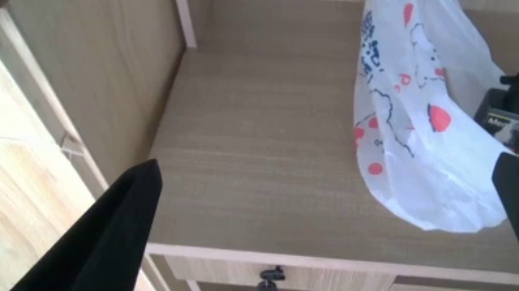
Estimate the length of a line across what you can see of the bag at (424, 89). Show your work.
Real size ≈ 16.5 cm
Endpoints: (355, 89), (488, 89)
Size in pixels = 488 − 355 = 133 px
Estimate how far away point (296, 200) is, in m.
0.480
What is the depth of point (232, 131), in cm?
53.3
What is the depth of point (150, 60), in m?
0.531
